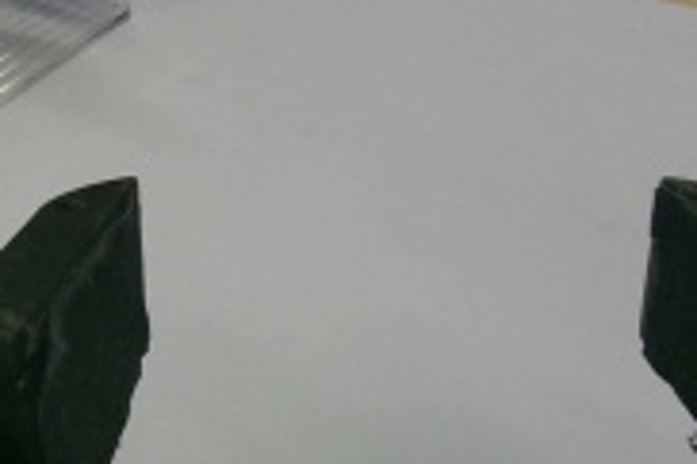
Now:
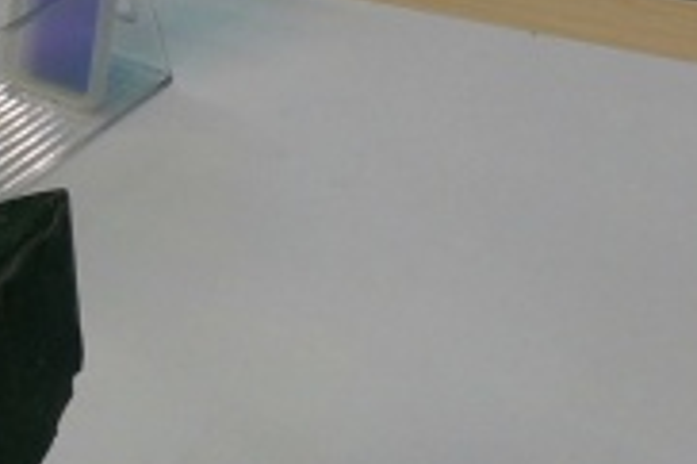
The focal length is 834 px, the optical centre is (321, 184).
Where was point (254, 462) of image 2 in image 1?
[208, 436]
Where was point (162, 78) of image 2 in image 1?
[119, 12]
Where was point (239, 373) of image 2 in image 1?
[194, 337]
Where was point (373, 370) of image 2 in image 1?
[341, 335]
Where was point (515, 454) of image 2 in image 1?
[496, 430]
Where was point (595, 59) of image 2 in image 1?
[587, 1]
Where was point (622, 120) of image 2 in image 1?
[615, 67]
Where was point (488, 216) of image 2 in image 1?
[469, 168]
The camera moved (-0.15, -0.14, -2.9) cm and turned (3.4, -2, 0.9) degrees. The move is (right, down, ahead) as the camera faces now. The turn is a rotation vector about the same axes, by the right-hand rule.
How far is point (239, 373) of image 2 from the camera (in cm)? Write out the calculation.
Match in image 1: (194, 337)
Lens distortion: small
Without the rotation = (194, 337) rotated by (-3.4, 2, -0.9) degrees = (225, 390)
Shift in y = 390 - 373 = 17 px
Pixels from centre = 390 - 184 = 206 px
Depth = (focal length * move down - pixels from centre * move ahead) / shift = (834 * (-0.14) - 206 * (-2.9)) / 17 = (-116.76 - (-597.4)) / 17 = 480.64 / 17 = 28.3 cm
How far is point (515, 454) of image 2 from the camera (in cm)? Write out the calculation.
Match in image 1: (496, 430)
Lens distortion: small
Without the rotation = (496, 430) rotated by (-3.4, 2, -0.9) degrees = (535, 484)
Shift in y = 484 - 454 = 30 px
Pixels from centre = 484 - 184 = 300 px
Depth = (focal length * move down - pixels from centre * move ahead) / shift = (834 * (-0.14) - 300 * (-2.9)) / 30 = (-116.76 - (-870)) / 30 = 753.24 / 30 = 25.1 cm
